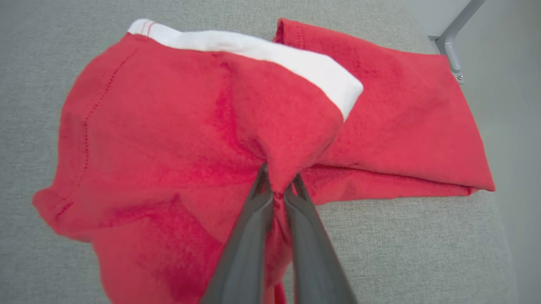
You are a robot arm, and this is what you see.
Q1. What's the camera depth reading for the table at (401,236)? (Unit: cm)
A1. 17.2 cm

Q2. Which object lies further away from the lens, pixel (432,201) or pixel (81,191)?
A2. pixel (432,201)

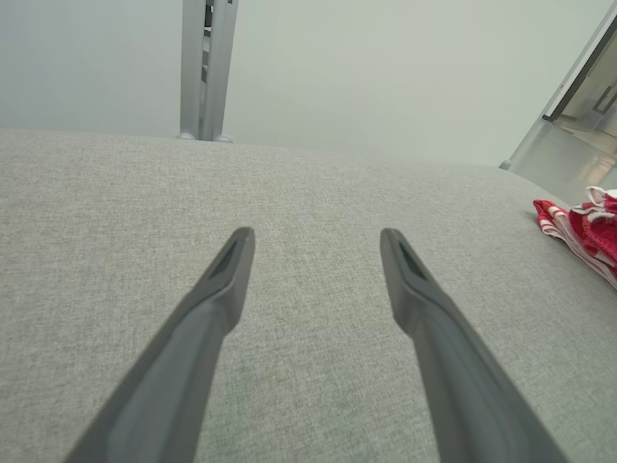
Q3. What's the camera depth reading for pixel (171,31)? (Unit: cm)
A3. 46.9 cm

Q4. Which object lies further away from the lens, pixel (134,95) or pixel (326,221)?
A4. pixel (134,95)

